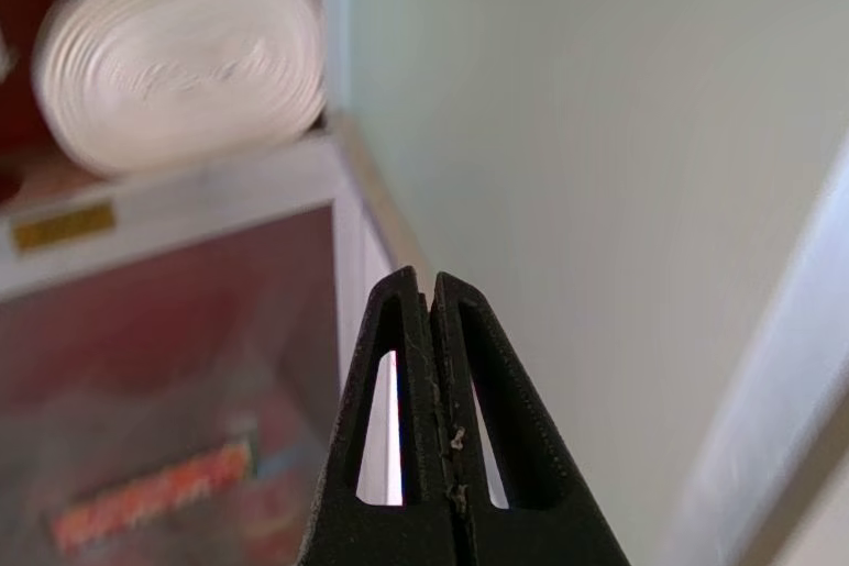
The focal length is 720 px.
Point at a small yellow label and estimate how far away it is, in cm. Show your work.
Pixel: (37, 233)
Endpoints: (13, 239), (113, 215)
Size in pixels = √((113 - 13)² + (239 - 215)²) = 103 px
Physical size ≈ 9.0 cm
Depth = focal length · physical size / size in pixels = 720 · 9.0 / 103 = 62.9 cm
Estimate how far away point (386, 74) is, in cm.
61.8
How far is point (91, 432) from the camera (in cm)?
82.1
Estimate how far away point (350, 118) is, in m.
0.71
